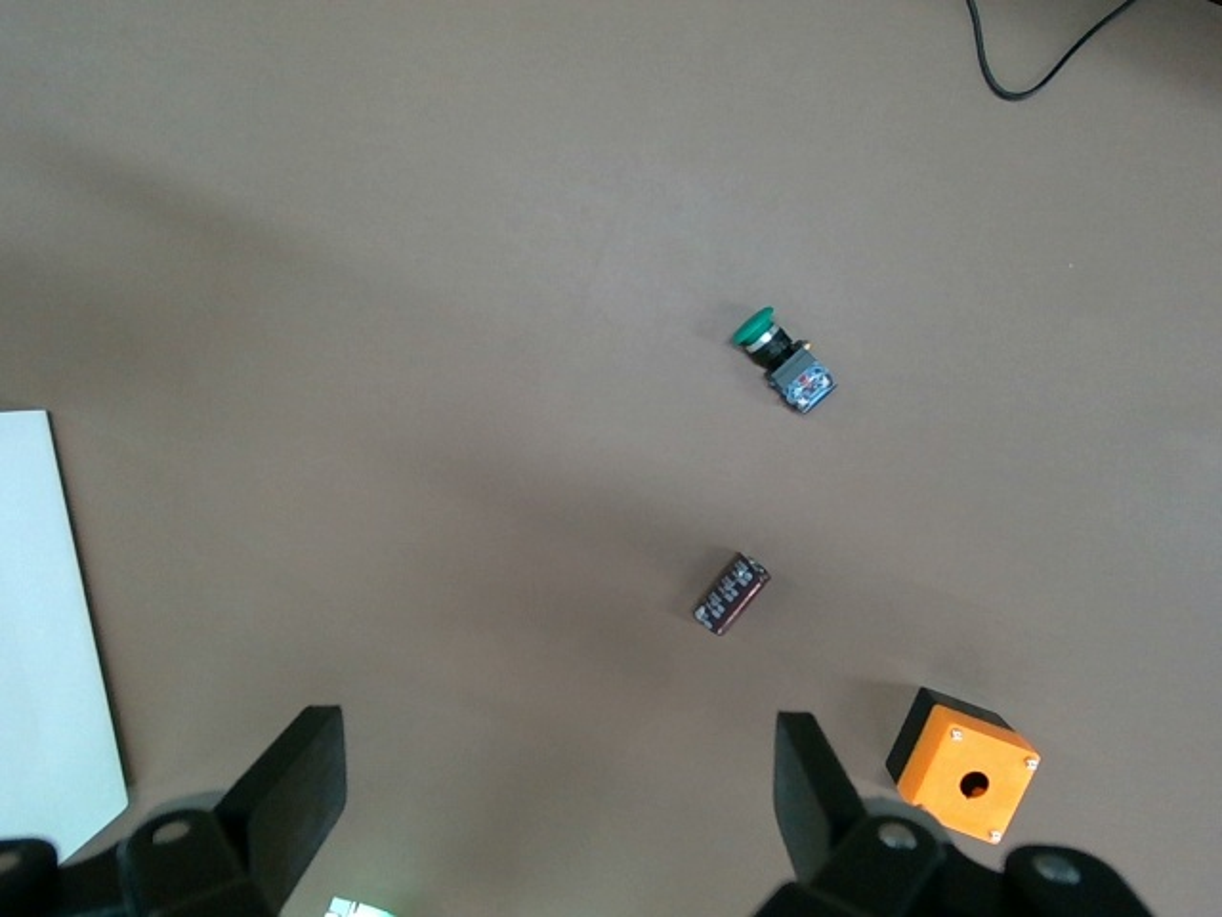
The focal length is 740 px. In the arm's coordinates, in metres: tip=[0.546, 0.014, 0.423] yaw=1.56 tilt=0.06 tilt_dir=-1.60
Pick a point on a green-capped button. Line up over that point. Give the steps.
Green-capped button: at (781, 360)
Where the gripper would land: (628, 474)
Gap right in the image ≈ 0.117 m
Gap up in the image ≈ 0.088 m
Image right, in the arm's axes = (cos(yaw), sin(yaw)) = (cos(1.56), sin(1.56)) = (0.011, 1.000)
Image up, in the arm's axes = (-sin(yaw), cos(yaw)) = (-1.000, 0.011)
Move = gap right × image right + gap up × image up = 0.117 × (0.011, 1.000) + 0.088 × (-1.000, 0.011) = (-0.087, 0.118) m
Target = tip + move = (0.546, 0.014) + (-0.087, 0.118) = (0.459, 0.132) m
Length of the move = √((-0.087)² + 0.118²) = 0.147 m
Lined up to begin with (within 0.02 m)? 0.147 ≥ 0.02, so no
